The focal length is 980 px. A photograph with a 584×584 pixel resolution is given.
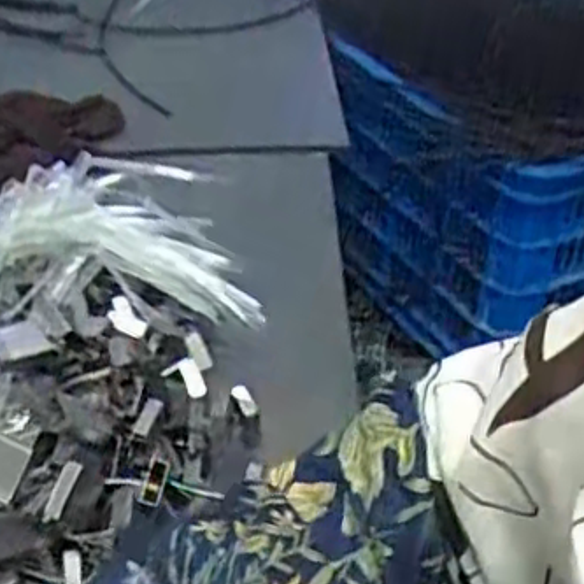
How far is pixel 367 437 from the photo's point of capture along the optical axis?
0.353 metres

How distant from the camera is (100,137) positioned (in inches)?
35.34

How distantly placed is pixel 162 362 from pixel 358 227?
0.553 metres

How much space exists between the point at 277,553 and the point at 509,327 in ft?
2.640

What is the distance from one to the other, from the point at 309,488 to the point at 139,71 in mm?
928

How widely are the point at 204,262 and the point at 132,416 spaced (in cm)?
12.5

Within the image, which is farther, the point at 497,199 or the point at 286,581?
the point at 497,199

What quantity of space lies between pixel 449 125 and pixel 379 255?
0.231 m

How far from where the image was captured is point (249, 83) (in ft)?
3.648

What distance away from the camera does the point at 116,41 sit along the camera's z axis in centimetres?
115.7

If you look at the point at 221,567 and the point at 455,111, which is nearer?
the point at 221,567

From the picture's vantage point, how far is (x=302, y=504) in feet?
1.115

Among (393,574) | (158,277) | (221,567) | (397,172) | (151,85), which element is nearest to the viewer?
(221,567)

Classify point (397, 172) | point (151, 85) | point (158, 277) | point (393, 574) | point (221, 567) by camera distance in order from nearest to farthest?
point (221, 567) → point (393, 574) → point (158, 277) → point (397, 172) → point (151, 85)

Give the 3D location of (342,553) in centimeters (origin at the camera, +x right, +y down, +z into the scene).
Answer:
(1.7, 8.8, 32.7)

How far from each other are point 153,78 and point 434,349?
46.5 centimetres

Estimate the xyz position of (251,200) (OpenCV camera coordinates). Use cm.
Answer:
(-3.7, -8.2, 89.2)

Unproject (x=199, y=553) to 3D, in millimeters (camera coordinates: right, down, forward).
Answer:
(-30, 83, 308)

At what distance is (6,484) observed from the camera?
1.693 feet

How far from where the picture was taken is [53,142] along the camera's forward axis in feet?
2.877

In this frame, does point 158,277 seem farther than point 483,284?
No

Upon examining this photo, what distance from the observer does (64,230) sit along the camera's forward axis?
656 mm

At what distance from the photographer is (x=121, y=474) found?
0.565 meters
